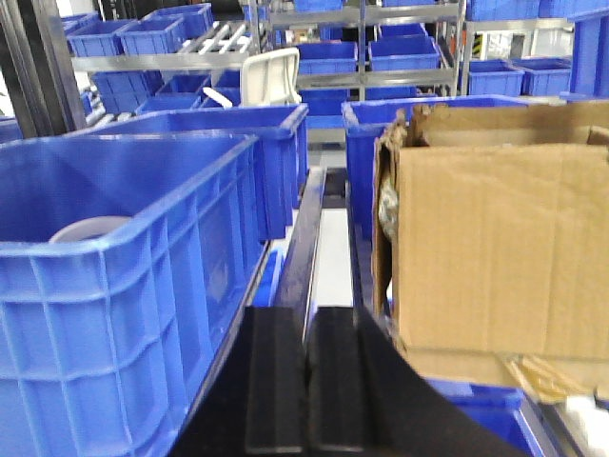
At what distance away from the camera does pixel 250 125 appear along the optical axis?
3.562 ft

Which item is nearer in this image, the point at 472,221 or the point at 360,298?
the point at 472,221

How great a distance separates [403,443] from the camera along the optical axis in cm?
6.8

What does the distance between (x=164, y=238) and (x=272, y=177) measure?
37.0cm

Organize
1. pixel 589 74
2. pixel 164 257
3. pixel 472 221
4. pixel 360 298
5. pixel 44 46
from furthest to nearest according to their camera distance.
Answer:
pixel 589 74, pixel 44 46, pixel 360 298, pixel 472 221, pixel 164 257

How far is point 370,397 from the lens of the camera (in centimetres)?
8.3

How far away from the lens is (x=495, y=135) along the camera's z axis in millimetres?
608

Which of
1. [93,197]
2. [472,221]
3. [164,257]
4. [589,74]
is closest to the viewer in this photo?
[164,257]

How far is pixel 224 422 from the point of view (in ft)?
0.246

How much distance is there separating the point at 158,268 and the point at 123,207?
41.3 cm

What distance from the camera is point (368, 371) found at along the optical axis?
0.089 metres

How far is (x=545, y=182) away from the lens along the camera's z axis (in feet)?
1.062

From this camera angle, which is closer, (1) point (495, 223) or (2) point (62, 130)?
(1) point (495, 223)

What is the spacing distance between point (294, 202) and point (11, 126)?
603 mm

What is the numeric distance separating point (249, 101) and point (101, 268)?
2.340 m

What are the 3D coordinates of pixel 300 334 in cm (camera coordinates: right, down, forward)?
(-0.2, 2.7, 10.7)

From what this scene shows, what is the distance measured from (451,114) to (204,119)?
649 mm

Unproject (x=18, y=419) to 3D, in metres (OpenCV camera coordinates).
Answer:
(-0.171, 0.121, 0.278)

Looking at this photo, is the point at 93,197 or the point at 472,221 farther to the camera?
the point at 93,197

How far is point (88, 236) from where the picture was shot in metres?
0.639

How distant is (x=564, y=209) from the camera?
0.326m

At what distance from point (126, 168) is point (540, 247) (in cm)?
54.0

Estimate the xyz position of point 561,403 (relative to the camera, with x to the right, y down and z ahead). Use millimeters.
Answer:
(200, 147, 372)
